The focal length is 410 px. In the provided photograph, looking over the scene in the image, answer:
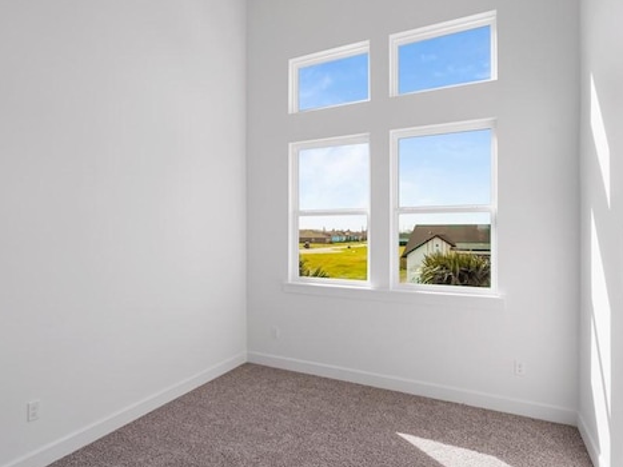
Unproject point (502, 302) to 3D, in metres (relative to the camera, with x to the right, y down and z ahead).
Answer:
(1.35, 0.49, 3.08)

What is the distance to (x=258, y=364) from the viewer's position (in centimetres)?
391

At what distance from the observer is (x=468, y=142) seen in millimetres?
3300

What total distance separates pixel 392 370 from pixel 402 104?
2164 millimetres

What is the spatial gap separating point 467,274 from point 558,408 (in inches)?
41.3

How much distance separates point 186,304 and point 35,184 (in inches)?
58.5

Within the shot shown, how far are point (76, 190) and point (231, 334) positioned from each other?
200 cm

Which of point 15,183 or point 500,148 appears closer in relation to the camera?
point 15,183

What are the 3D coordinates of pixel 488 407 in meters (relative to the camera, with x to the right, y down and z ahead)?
(1.27, 1.26, 3.10)

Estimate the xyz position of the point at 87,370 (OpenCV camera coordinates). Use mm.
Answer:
(-1390, 847, 2419)

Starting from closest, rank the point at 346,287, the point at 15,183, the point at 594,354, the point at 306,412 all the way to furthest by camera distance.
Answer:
the point at 15,183, the point at 594,354, the point at 306,412, the point at 346,287

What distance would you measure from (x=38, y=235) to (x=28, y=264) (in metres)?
0.17

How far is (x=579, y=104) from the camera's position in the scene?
9.34 feet

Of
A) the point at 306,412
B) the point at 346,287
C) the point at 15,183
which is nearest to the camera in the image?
the point at 15,183

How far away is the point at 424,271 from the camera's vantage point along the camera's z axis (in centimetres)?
345

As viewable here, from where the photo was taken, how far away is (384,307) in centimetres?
347

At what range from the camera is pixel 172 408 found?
290 centimetres

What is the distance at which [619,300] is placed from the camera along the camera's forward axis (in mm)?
1966

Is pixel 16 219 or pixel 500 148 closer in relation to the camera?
pixel 16 219

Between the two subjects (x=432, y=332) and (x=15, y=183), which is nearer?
(x=15, y=183)

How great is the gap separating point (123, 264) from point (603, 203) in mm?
2814

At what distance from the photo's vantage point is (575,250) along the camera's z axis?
2.89m

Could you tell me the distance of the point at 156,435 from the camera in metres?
2.51
